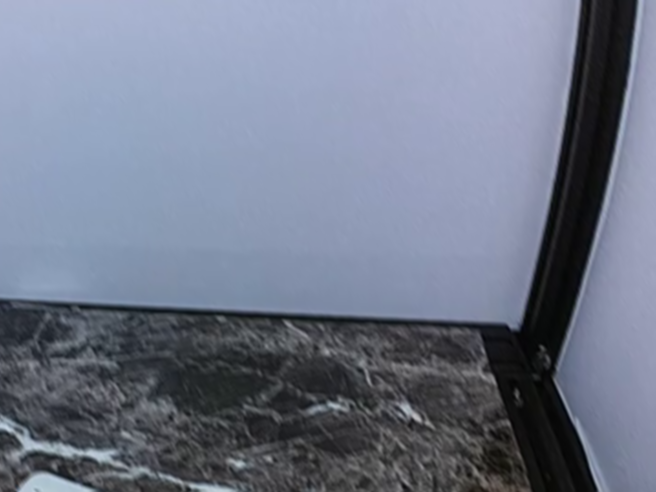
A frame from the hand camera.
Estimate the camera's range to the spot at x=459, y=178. 44.8 cm
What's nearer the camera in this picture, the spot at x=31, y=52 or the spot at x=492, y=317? The spot at x=31, y=52
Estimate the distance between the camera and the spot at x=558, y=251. 45.8 cm
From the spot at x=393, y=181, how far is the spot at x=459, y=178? 4.9 cm
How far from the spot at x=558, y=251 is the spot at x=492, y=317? 7.9 cm
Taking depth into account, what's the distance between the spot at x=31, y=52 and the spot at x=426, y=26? 27.3 cm
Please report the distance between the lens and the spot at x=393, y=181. 44.7 cm
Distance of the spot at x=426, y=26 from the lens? 40.2 cm
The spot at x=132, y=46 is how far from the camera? 39.8 cm
